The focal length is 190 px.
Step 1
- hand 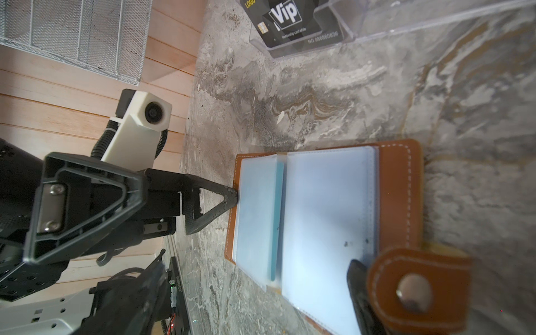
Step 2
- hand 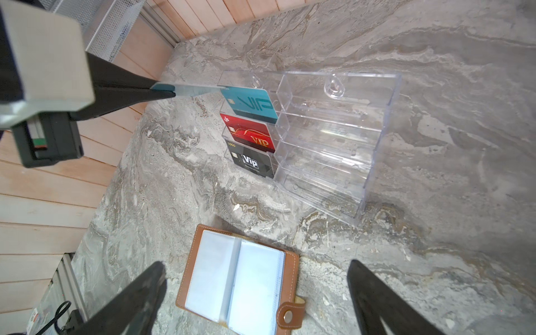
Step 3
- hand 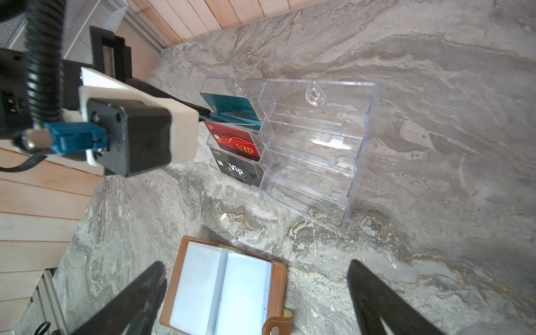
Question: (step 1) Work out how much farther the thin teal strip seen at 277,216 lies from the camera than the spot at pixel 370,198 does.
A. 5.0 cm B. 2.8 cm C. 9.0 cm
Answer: A.

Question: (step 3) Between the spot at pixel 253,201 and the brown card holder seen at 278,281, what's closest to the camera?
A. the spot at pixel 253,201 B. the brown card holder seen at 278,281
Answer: B.

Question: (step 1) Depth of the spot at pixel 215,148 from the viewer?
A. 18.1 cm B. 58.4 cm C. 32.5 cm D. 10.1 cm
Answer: C.

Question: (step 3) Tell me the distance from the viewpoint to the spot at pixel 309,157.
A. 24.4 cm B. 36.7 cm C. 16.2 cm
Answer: A.

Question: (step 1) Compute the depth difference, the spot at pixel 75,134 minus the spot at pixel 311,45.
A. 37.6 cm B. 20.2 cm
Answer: A.

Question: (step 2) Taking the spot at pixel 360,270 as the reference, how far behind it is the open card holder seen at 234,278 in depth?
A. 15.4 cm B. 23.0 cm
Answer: A.

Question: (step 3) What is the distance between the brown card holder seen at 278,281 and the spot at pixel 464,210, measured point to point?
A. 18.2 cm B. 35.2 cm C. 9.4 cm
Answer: A.

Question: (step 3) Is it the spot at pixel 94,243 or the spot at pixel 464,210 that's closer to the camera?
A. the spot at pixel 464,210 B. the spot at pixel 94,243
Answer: A.

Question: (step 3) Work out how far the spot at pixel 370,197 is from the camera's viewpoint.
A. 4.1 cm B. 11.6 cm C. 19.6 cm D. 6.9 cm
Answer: C.

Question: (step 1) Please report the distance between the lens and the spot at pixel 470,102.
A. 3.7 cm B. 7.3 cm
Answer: B.

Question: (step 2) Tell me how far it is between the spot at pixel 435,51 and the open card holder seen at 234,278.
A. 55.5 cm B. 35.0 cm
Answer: B.

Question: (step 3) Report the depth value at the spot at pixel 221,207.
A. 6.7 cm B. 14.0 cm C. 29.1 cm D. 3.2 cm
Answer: C.

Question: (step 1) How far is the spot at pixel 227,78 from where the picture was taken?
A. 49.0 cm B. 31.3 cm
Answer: B.

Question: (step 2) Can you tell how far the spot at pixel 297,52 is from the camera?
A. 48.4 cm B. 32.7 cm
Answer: B.

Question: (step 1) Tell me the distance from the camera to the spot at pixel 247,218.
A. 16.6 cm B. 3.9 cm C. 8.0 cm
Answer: A.

